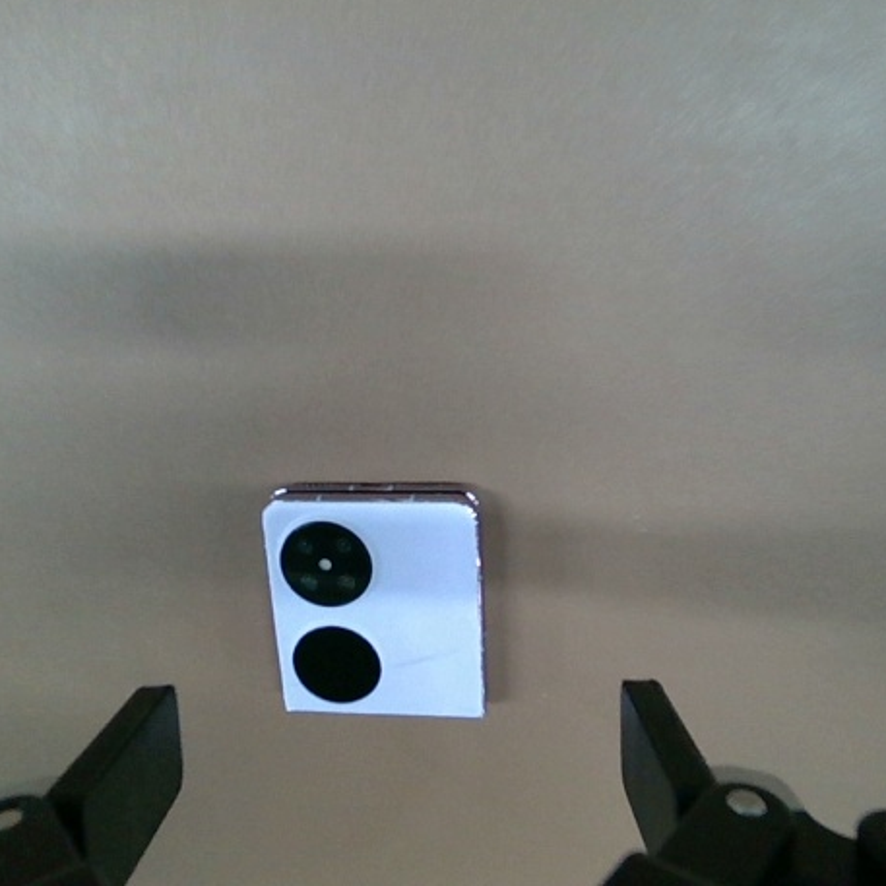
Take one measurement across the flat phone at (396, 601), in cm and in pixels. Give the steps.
True size ~ 7.1 cm
Opposite edges: (272, 601), (481, 601)
Size in the image = 481 - 272 = 209 px
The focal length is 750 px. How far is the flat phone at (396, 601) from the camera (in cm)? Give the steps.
Depth = focal length * true size / size in the image = 750 * 7.1 / 209 = 25.5 cm
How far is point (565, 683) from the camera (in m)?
0.271
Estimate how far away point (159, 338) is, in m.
0.252
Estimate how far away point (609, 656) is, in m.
0.265
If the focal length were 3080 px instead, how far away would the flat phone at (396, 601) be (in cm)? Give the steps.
Depth = focal length * true size / size in the image = 3080 * 7.1 / 209 = 104.6 cm
